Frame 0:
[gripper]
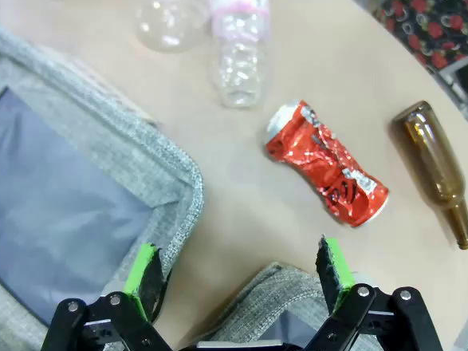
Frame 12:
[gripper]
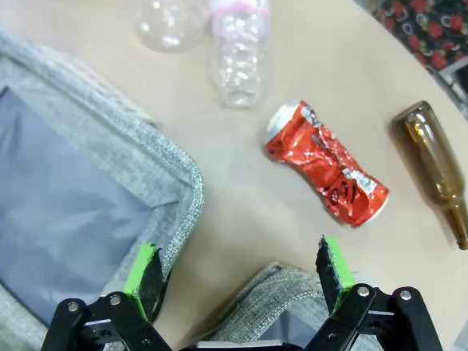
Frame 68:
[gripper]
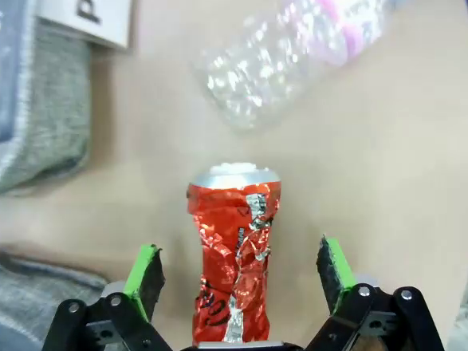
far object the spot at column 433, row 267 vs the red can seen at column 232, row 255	the spot at column 433, row 267
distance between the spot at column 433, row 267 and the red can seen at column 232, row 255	184 mm
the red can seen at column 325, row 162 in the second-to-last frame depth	246 mm
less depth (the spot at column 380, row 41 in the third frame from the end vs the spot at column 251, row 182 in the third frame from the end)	the spot at column 251, row 182 in the third frame from the end
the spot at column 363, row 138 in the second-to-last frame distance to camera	293 mm
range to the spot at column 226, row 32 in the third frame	181 mm
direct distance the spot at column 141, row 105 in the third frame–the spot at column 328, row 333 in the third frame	172 mm
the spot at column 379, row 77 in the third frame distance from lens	183 mm
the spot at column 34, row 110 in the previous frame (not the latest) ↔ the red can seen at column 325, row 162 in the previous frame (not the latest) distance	282 mm
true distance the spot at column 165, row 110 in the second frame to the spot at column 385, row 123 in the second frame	241 mm
